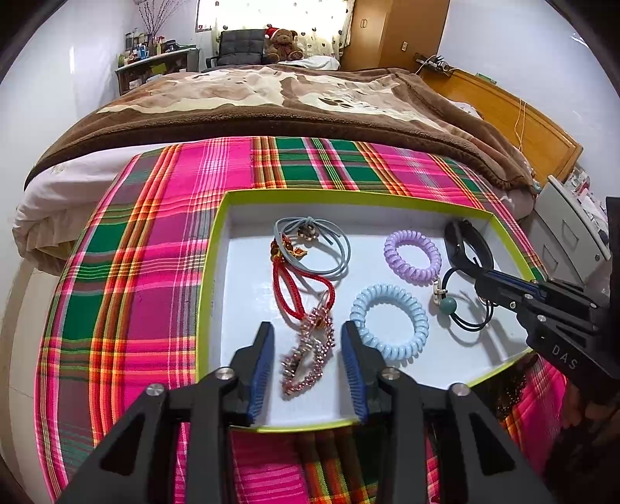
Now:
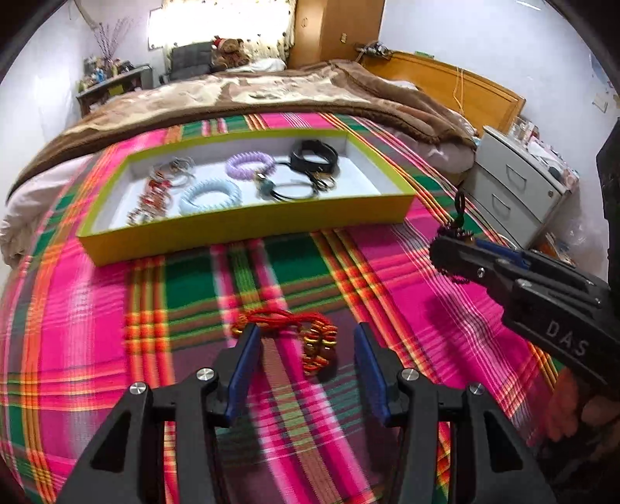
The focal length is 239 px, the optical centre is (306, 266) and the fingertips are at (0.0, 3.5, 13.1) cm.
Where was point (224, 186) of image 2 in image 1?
[401, 296]
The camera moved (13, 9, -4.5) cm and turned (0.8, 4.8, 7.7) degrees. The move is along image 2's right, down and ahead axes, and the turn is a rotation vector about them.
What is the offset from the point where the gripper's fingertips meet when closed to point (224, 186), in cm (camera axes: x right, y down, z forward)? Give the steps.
Same point in image 1: (401, 296)
Lens distortion: too large to triangulate
Depth ~ 20.1 cm
Right of the camera ~ -7.5 cm
Down from the camera ~ -7.4 cm
From the fingertips = (right, down, depth) - fingertips = (-7.5, -7.4, 20.1) - (0.0, 3.5, 13.1) = (-7.5, -10.9, 7.0) cm
Between the fingers? no
